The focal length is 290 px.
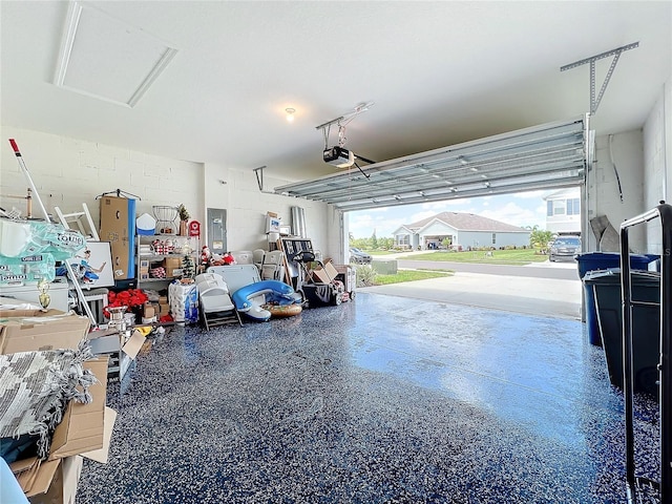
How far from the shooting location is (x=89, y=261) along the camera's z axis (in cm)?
430

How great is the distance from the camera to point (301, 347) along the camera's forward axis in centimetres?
358

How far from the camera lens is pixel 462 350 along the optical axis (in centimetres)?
342

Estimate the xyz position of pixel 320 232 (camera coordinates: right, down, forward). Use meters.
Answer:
(-0.44, -0.57, 8.52)

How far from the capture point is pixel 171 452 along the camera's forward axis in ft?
5.73

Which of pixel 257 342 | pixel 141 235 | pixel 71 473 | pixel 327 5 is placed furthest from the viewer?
pixel 141 235

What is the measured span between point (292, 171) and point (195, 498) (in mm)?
6253

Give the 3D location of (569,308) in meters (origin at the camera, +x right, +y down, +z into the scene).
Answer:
(4.42, 1.06, 5.54)

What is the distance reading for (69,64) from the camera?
2631mm

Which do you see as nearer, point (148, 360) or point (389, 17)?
point (389, 17)

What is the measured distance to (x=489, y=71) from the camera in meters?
2.80

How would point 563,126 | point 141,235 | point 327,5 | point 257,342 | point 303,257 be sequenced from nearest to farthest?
point 327,5
point 563,126
point 257,342
point 141,235
point 303,257

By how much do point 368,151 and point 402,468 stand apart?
478cm

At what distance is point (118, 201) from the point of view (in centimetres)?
464

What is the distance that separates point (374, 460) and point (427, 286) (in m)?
7.47

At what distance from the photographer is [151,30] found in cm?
225

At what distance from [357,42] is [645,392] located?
3629mm

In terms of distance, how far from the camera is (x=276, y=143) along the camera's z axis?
4832 mm

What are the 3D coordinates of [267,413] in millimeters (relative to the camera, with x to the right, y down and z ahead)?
(-503, 1178, 2139)

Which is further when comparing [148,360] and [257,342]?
[257,342]

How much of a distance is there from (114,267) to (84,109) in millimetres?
2257

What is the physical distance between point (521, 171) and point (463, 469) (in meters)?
4.78

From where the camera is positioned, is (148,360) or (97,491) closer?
(97,491)
